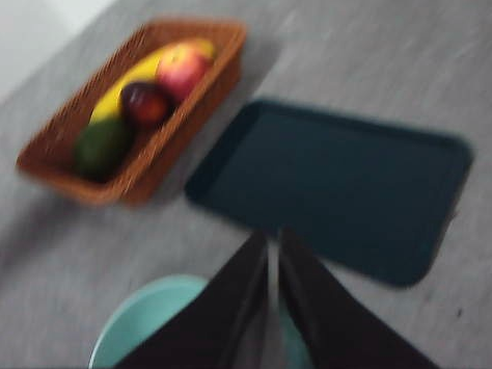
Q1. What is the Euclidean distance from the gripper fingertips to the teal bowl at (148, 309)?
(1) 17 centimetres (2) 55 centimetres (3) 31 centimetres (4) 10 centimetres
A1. 3

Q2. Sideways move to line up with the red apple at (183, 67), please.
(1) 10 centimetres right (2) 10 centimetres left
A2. 2

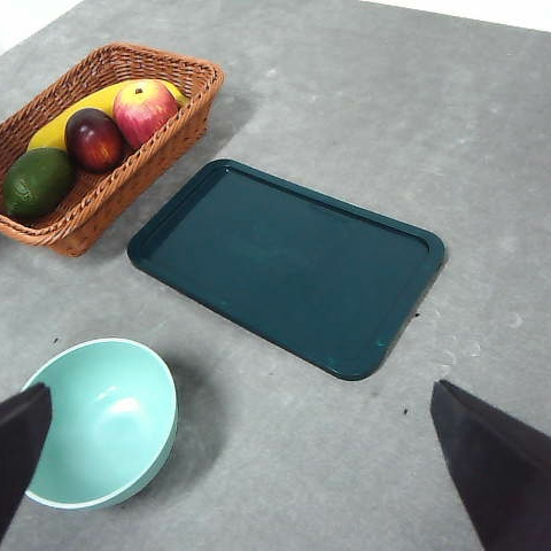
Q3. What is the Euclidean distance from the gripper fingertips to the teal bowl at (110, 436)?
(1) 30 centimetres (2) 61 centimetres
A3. 1

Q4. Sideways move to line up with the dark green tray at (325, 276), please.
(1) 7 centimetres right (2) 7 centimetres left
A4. 1

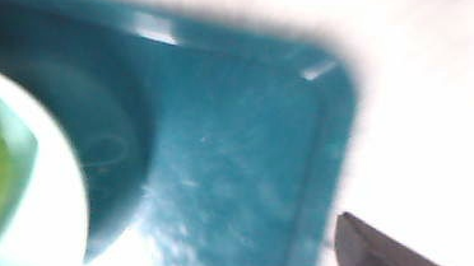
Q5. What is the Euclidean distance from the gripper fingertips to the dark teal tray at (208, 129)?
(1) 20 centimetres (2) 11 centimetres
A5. 2

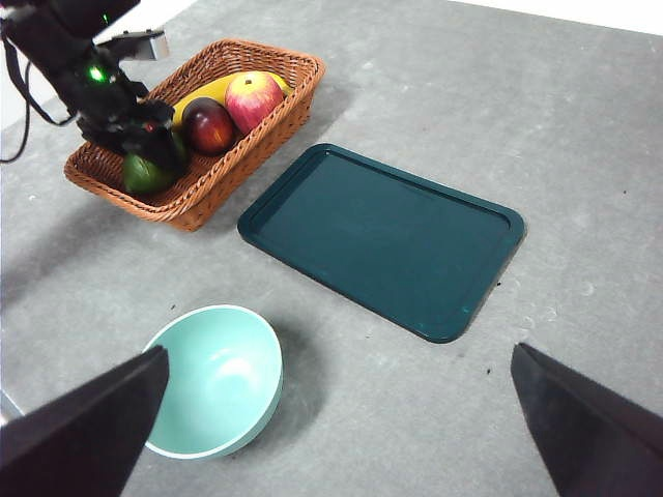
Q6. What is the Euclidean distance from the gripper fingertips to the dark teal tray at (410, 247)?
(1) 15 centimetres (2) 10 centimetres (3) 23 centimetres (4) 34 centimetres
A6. 4

